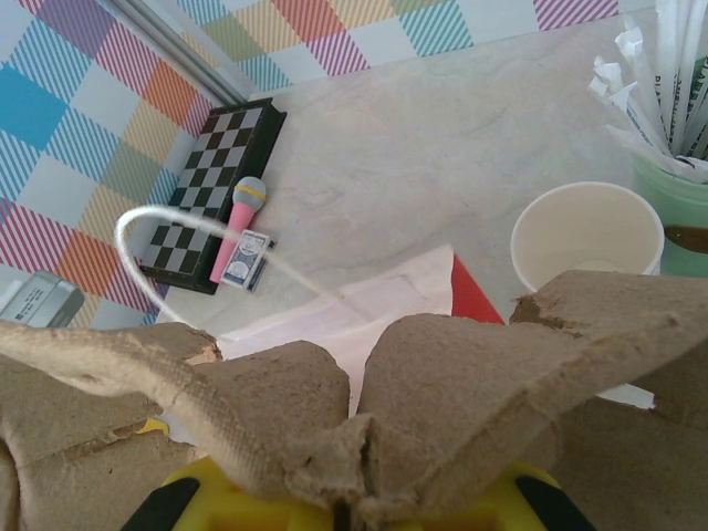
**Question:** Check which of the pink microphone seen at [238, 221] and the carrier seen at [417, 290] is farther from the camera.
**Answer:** pink microphone

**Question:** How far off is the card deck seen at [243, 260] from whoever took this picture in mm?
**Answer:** 668

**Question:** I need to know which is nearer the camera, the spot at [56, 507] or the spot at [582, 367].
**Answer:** spot at [582, 367]

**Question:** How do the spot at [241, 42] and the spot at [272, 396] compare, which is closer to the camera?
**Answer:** spot at [272, 396]

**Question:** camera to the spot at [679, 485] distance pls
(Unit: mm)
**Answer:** 89

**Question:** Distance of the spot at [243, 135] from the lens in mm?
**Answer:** 765

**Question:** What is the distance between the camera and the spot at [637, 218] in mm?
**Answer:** 272

